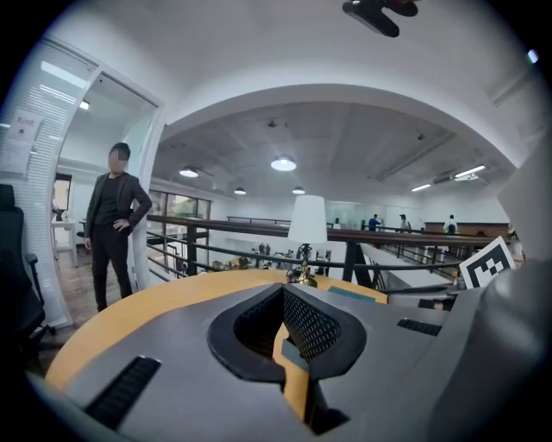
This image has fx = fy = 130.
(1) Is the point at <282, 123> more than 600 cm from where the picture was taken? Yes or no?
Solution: no
